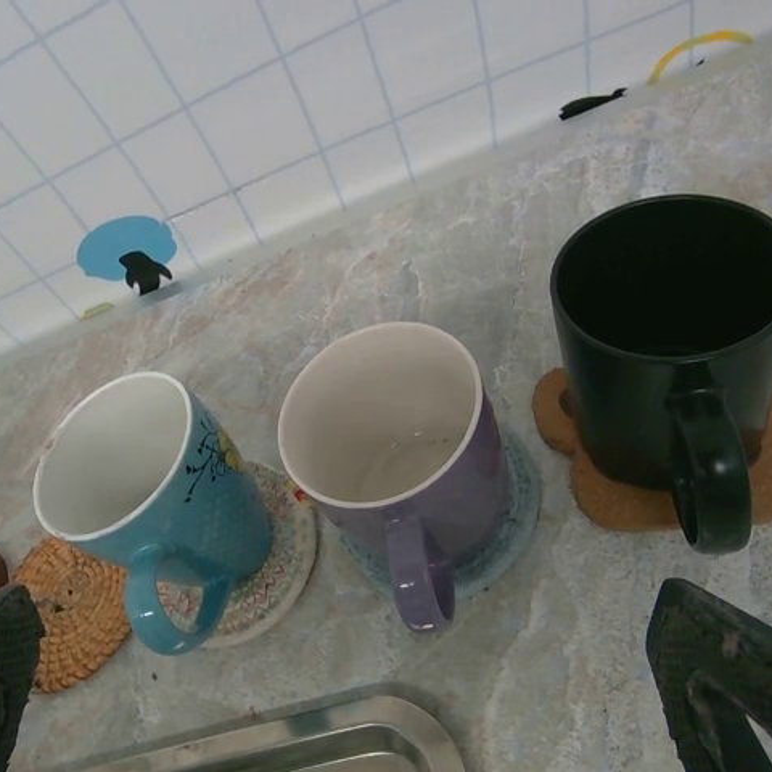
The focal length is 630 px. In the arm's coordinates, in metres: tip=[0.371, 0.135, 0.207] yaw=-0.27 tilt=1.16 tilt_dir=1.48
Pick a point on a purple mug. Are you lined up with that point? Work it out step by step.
Purple mug: pixel (398, 443)
Spot straight below the gripper: below the picture
Gap right in the picture ≈ -0.041 m
Gap up in the picture ≈ 0.149 m
Picture right, in the arm's axes = (cos(yaw), sin(yaw)) = (cos(-0.27), sin(-0.27)) = (0.964, -0.267)
Picture up, in the arm's axes = (-sin(yaw), cos(yaw)) = (0.267, 0.964)
Move = gap right × picture right + gap up × picture up = -0.041 × (0.964, -0.267) + 0.149 × (0.267, 0.964) = (0.000, 0.155) m
Goal = tip + move = (0.371, 0.135) + (0.000, 0.155) = (0.371, 0.290) m
Distance to move = √(0.000² + 0.155²) = 0.155 m
Lined up (within 0.02 m)? 0.155 ≥ 0.02, so no
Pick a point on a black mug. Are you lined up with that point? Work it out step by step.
Black mug: pixel (673, 332)
Spot straight below the gripper: below the picture
Gap right in the picture ≈ 0.098 m
Gap up in the picture ≈ 0.170 m
Picture right, in the arm's axes = (cos(yaw), sin(yaw)) = (cos(-0.27), sin(-0.27)) = (0.964, -0.267)
Picture up, in the arm's axes = (-sin(yaw), cos(yaw)) = (0.267, 0.964)
Move = gap right × picture right + gap up × picture up = 0.098 × (0.964, -0.267) + 0.170 × (0.267, 0.964) = (0.140, 0.138) m
Goal = tip + move = (0.371, 0.135) + (0.140, 0.138) = (0.511, 0.273) m
Distance to move = √(0.140² + 0.138²) = 0.197 m
Lined up (within 0.02 m)? 0.197 ≥ 0.02, so no
